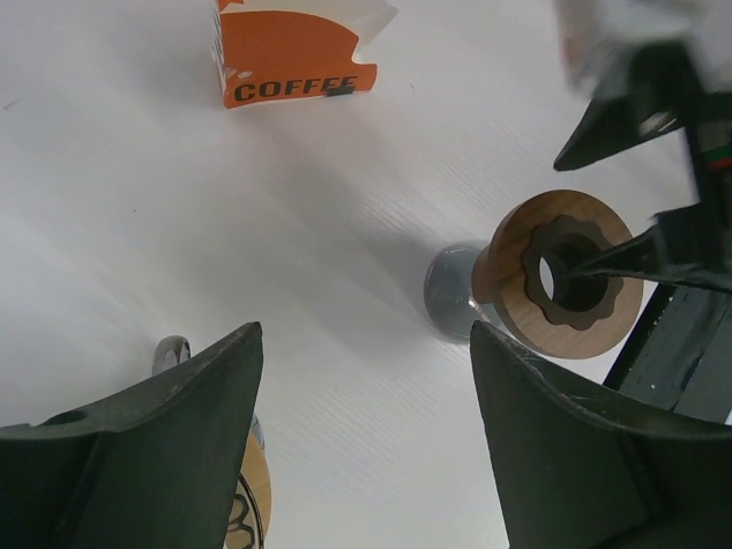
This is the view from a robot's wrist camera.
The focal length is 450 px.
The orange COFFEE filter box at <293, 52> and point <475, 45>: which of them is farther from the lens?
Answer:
Point <475, 45>.
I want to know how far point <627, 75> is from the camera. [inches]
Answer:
3.9 in.
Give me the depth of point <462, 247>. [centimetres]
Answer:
39.9 cm.
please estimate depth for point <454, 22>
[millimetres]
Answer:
428 mm.
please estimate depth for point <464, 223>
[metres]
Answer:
0.404 m.
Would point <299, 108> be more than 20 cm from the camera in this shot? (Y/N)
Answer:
Y.
